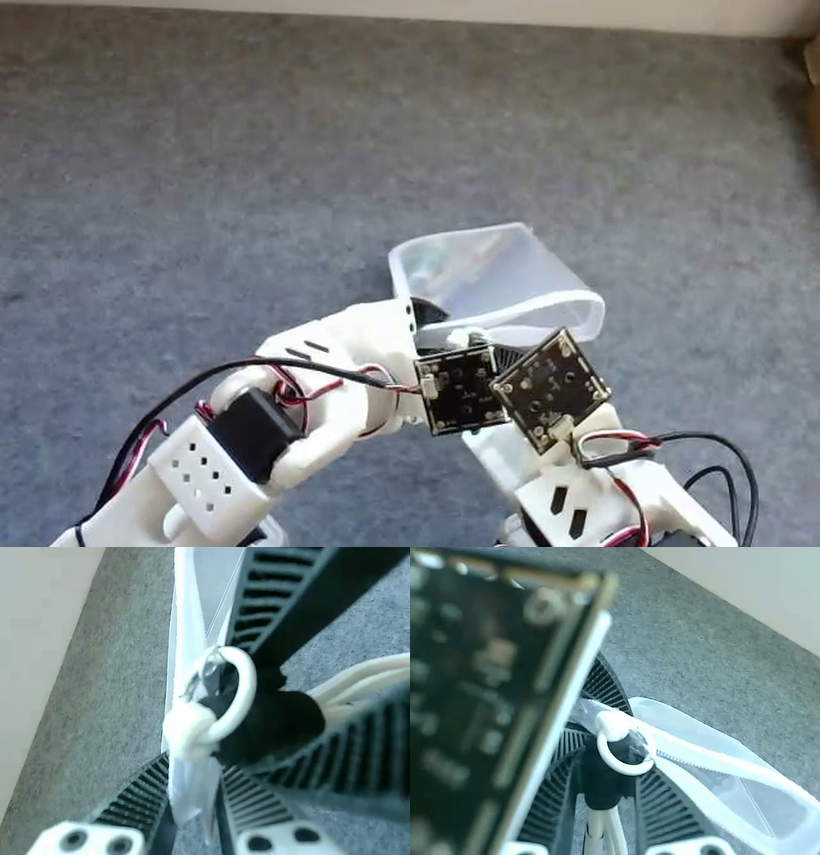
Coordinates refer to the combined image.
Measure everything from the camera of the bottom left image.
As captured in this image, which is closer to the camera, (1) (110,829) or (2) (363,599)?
(1) (110,829)

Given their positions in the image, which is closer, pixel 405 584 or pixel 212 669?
pixel 212 669

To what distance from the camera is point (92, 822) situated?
8.1 cm

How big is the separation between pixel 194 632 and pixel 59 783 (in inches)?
14.86

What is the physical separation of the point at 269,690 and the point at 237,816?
4.2 centimetres

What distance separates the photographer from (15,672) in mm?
416

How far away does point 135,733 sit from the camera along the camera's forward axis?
0.34 m

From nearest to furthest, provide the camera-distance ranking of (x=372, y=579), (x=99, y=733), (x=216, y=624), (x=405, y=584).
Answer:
(x=372, y=579) → (x=405, y=584) → (x=216, y=624) → (x=99, y=733)

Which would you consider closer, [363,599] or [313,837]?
[313,837]

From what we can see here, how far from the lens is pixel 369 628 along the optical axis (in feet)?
0.76

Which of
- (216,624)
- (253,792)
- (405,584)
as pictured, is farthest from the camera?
(216,624)

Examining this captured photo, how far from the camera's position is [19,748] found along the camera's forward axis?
43.9cm

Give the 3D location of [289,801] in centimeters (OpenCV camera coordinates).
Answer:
(2.6, 2.9, 8.6)

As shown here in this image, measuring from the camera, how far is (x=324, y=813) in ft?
0.68

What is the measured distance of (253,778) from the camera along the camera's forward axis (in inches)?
3.82

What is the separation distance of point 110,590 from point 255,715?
0.46 metres

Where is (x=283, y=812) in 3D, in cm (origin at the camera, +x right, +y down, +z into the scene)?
(2.3, 3.1, 8.2)

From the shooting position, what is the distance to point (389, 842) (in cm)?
18.4

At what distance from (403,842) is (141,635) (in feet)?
1.14

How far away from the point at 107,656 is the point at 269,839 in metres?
0.40

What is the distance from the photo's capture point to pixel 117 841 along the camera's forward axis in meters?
0.07

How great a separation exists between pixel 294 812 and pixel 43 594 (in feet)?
1.56

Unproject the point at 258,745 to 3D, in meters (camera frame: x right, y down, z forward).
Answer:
(0.018, 0.014, 0.096)
